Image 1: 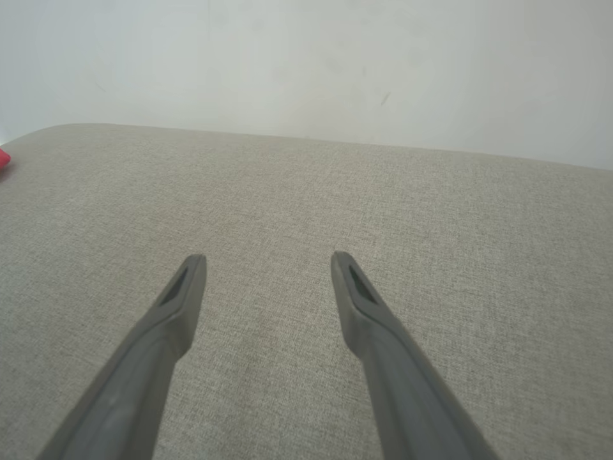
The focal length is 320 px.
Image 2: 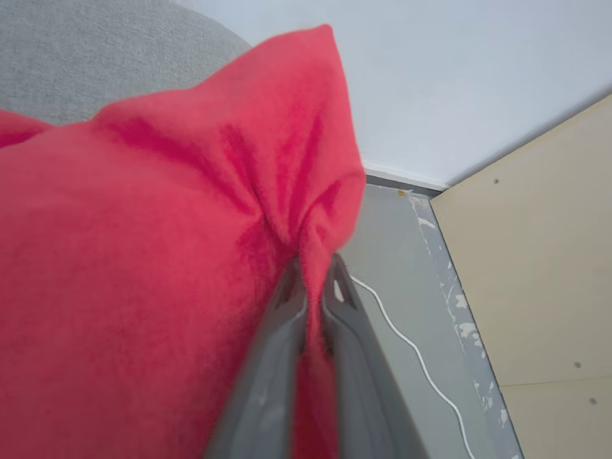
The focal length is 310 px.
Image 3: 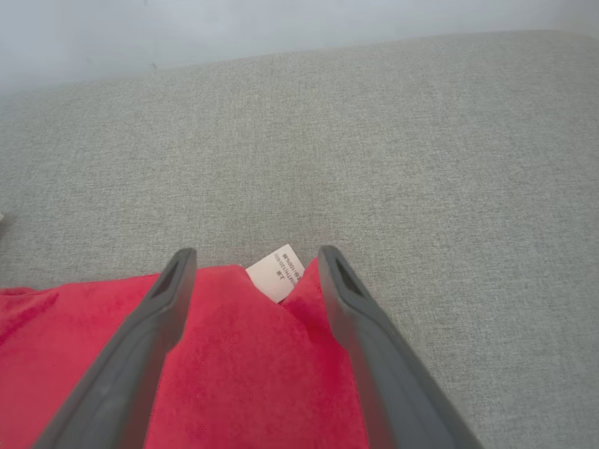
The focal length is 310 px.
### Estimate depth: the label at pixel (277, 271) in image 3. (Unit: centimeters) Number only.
18.3

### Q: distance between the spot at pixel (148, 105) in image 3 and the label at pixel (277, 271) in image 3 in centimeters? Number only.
18.7

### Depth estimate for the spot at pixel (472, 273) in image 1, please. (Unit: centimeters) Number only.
18.5

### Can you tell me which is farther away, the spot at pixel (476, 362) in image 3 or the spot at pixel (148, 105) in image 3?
spot at pixel (148, 105) in image 3

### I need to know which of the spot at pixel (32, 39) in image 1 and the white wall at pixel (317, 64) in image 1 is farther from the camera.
spot at pixel (32, 39) in image 1

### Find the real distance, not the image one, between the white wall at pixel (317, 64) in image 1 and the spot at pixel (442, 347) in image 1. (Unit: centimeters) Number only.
44.0

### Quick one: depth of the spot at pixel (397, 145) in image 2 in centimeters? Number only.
64.1

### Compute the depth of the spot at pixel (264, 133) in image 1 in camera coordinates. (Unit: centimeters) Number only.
56.9

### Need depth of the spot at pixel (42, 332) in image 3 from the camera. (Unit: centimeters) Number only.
15.7

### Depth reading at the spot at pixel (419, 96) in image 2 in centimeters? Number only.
53.8

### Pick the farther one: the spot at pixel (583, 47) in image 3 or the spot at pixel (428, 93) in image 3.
spot at pixel (583, 47) in image 3

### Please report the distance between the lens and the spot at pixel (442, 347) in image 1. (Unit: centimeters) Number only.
15.0

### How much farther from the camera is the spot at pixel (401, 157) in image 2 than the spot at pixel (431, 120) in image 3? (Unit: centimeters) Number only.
44.0

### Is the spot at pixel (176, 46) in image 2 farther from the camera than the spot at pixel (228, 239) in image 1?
yes

